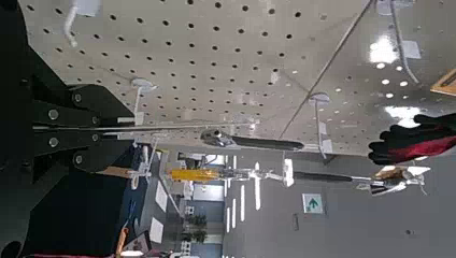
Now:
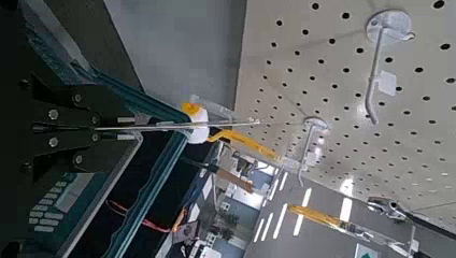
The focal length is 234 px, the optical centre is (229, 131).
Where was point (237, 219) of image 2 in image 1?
[204, 218]
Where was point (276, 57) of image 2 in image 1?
[46, 24]
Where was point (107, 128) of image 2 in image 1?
on the gripper
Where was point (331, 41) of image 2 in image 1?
out of view
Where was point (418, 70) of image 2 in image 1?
out of view
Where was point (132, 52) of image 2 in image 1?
out of view
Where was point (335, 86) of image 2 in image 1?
[120, 39]
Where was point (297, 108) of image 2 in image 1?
[114, 74]
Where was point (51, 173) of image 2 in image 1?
on the gripper
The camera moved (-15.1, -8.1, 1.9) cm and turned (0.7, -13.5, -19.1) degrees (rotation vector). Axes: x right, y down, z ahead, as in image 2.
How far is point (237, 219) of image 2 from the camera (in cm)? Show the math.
Same point in image 1: (204, 218)
Lens distortion: small
Corrected for the turn = (204, 218) rotated by (-0.7, 13.5, 19.1) degrees = (231, 216)
Disparity in x = 231 − 237 = -6 px, too small to triangulate
Estimated depth ≈ 553.7 cm
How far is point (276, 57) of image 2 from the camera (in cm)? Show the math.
Same point in image 1: (46, 24)
Lens distortion: small
Corrected for the turn = (46, 24) rotated by (-0.7, 13.5, 19.1) degrees = (159, 1)
Disparity in x = 159 − 276 = -117 px
Pixels from centre = 159 − 229 = -70 px
Depth = (focal length × move right − pixels from centre × move ahead) ÷ disparity = (234 × (-15.1) − (-70) × 1.9) ÷ (-117) = (-3533.4 − (-133)) ÷ (-117) = -3400.4 ÷ (-117) = 29.1 cm
